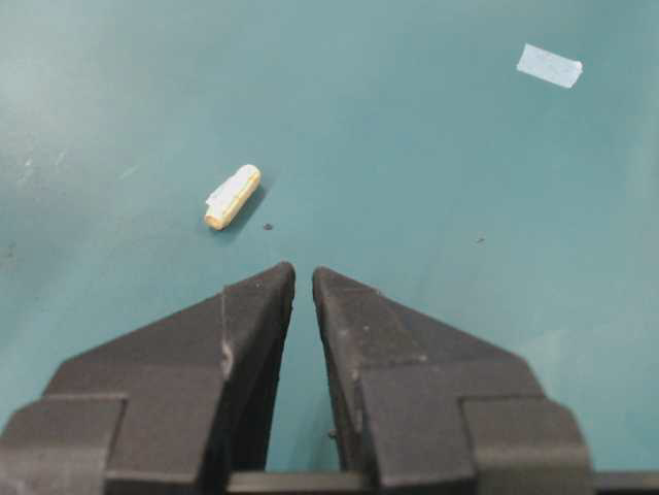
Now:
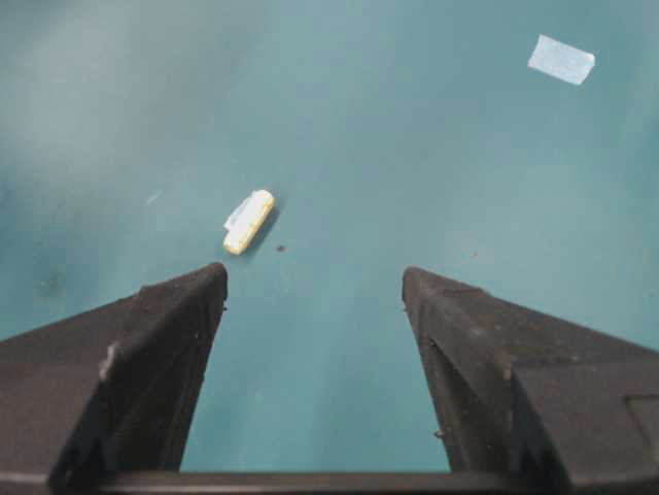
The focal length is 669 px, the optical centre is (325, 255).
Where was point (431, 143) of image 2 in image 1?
[425, 133]
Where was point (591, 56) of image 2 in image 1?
[578, 64]
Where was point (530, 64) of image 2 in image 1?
[518, 68]
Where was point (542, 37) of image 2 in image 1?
[527, 46]
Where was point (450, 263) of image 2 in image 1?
[454, 245]
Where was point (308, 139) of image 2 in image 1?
[295, 125]
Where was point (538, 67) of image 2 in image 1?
[526, 71]
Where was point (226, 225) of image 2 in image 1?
[208, 201]
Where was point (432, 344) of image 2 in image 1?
on the gripper
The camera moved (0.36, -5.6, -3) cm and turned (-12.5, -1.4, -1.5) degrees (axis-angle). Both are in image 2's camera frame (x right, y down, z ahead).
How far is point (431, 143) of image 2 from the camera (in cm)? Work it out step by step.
In image 1: (425, 133)
Lens distortion: small
With the camera's turn undone = (425, 133) rotated by (12.5, 1.4, 1.5) degrees = (455, -24)
Disparity in y = -24 − 143 = -167 px
Pixels from centre = -24 − 255 = -279 px
Depth = (focal length × move down − pixels from centre × move ahead) / disparity = (669 × (-5.6) − (-279) × (-3)) / (-167) = (-3746.4 − 837) / (-167) = -4583.4 / (-167) = 27.4 cm
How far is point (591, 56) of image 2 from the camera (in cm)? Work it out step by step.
In image 1: (578, 64)
Lens distortion: small
With the camera's turn undone = (578, 64) rotated by (12.5, 1.4, 1.5) degrees = (629, -102)
Disparity in y = -102 − 56 = -158 px
Pixels from centre = -102 − 255 = -357 px
Depth = (focal length × move down − pixels from centre × move ahead) / disparity = (669 × (-5.6) − (-357) × (-3)) / (-158) = (-3746.4 − 1071) / (-158) = -4817.4 / (-158) = 30.5 cm
